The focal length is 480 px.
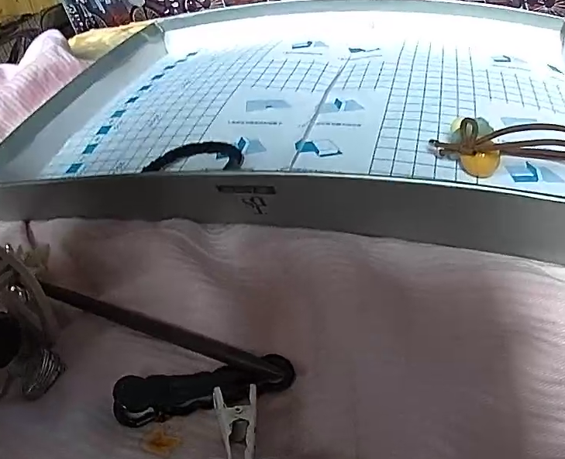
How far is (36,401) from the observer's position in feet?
0.446

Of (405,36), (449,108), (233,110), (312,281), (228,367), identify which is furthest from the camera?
(405,36)

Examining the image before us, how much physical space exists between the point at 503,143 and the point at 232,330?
14.8cm

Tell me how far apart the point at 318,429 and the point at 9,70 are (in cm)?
48.7

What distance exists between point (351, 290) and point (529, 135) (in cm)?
14.6

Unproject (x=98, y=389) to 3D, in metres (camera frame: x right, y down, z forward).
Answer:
(-0.060, 0.050, 0.140)

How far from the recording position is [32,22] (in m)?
1.195

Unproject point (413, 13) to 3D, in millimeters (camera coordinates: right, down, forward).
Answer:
(103, -175, 339)

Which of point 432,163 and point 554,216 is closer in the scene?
point 554,216

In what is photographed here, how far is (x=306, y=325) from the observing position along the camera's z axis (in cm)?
15.2

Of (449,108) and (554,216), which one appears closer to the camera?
(554,216)

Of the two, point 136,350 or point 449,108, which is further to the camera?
point 449,108

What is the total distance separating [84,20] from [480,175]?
1288 mm

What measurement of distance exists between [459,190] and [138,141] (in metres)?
0.198

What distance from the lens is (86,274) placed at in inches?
7.61

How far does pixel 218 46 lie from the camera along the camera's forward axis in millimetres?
390

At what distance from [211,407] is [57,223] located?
153 millimetres

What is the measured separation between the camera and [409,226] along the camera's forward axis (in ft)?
0.562

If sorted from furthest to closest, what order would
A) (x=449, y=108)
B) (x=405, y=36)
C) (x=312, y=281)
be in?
(x=405, y=36)
(x=449, y=108)
(x=312, y=281)

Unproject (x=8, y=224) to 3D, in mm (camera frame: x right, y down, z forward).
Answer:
(-160, -11, 252)

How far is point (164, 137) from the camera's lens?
277 millimetres

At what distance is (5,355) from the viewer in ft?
0.424

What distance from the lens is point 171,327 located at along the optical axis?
158 mm
